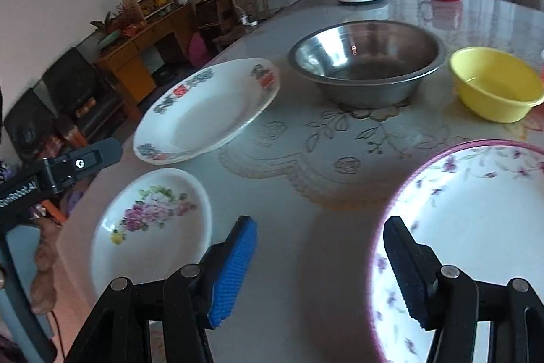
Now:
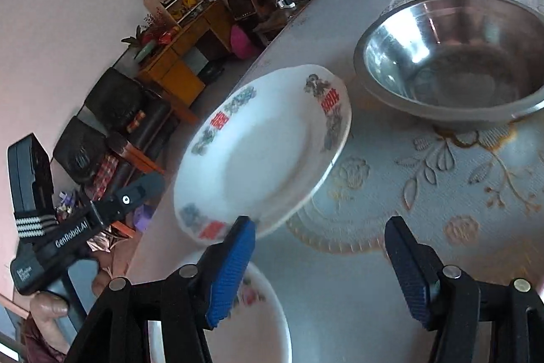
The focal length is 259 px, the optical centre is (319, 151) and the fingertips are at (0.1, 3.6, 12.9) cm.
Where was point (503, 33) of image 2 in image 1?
[402, 49]
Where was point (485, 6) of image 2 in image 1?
[393, 30]
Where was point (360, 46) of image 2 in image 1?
[295, 47]
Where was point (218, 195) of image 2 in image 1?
[169, 140]
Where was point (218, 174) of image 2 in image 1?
[171, 128]
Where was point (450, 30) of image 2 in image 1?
[365, 47]
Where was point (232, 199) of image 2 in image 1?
[179, 143]
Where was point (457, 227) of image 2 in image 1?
[344, 163]
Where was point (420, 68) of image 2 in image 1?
[338, 70]
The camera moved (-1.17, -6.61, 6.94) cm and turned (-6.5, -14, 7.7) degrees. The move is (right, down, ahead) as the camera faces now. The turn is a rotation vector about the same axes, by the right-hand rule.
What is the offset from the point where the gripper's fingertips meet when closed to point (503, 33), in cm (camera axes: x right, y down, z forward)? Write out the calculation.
Same point in image 1: (402, 49)
Lens distortion: too large to triangulate
Depth by eye ≈ 16.2 cm
Right of the camera ≈ 15.8 cm
Down from the camera ≈ -10.1 cm
From the fingertips = (right, down, depth) − fingertips = (15.8, -10.1, 16.2) − (0.1, 3.6, 12.9) = (15.7, -13.7, 3.3) cm
Between the fingers? no
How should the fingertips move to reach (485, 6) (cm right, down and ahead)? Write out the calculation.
Same point in image 1: (393, 30)
Lens distortion: too large to triangulate
Depth by eye ≈ 16.6 cm
Right of the camera ≈ 14.7 cm
Down from the camera ≈ -12.8 cm
From the fingertips = (right, down, depth) − fingertips = (14.7, -12.8, 16.6) − (0.1, 3.6, 12.9) = (14.6, -16.4, 3.7) cm
Between the fingers? no
